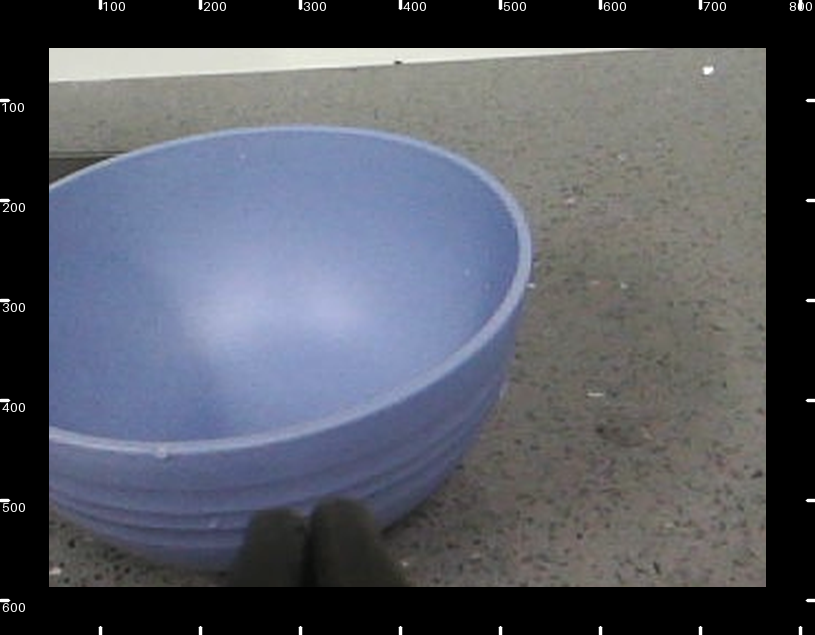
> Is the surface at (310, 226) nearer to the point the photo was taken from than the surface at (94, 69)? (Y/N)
Y
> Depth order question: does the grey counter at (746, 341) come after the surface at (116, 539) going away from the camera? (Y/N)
Y
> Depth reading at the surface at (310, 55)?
The depth is 56.9 centimeters.
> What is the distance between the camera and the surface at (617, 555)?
I'd estimate 27.6 centimeters.
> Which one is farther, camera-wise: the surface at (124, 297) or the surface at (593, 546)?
Looks like the surface at (124, 297).
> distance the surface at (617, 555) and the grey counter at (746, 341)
Looks like 10.1 centimeters.
